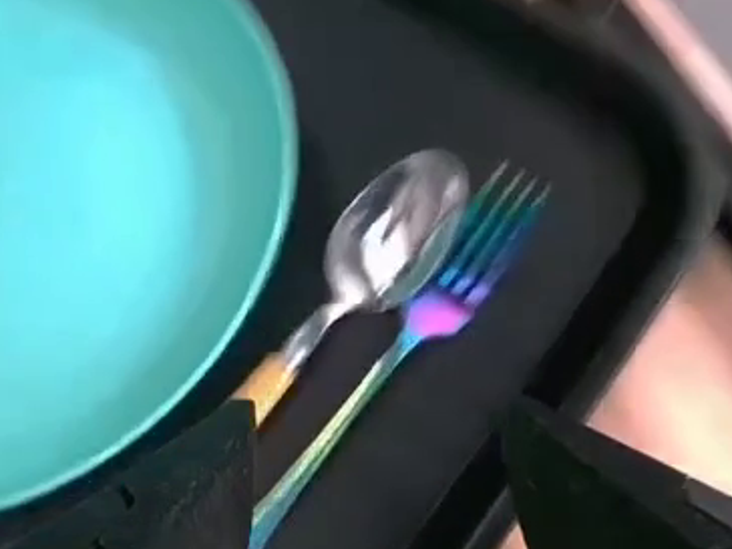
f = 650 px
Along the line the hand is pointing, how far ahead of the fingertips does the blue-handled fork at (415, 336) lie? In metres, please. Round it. 0.13 metres
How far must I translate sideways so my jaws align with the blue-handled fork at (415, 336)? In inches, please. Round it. 1 inch right
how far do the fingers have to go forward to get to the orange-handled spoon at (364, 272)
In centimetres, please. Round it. 14 centimetres
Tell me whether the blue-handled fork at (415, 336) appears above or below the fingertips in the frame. above
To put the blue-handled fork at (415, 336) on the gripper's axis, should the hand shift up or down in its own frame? down
